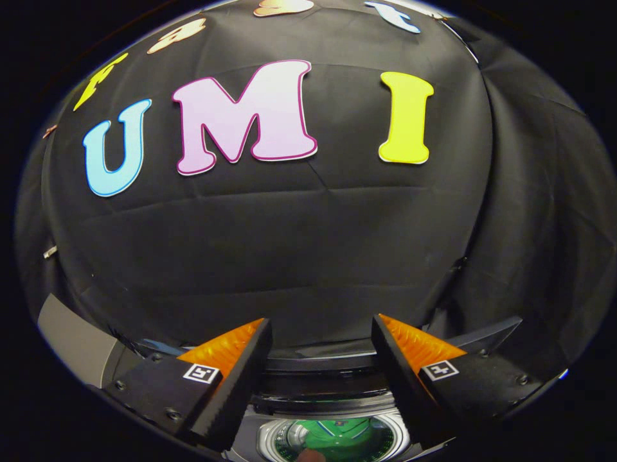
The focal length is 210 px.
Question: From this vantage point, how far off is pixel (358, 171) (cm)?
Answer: Looks like 48.9 cm.

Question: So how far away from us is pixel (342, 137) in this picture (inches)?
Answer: About 17.6 in from the camera.

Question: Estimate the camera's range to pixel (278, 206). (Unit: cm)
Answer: Maybe 52.4 cm.

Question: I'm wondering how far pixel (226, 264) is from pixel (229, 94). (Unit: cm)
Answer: Close to 55.2 cm.

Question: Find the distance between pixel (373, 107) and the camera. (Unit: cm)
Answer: Around 40.8 cm.

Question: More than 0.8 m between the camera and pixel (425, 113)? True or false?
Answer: false

